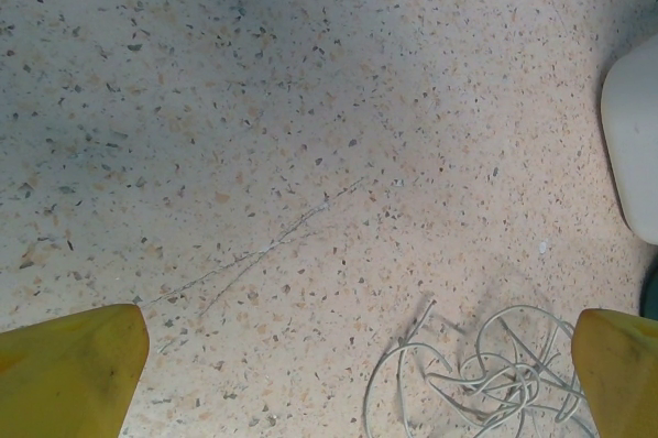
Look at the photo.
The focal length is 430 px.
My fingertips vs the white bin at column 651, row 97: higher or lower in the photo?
Lower
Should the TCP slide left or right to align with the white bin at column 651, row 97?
right
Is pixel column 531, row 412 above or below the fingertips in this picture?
Below
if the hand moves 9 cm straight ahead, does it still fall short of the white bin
Yes
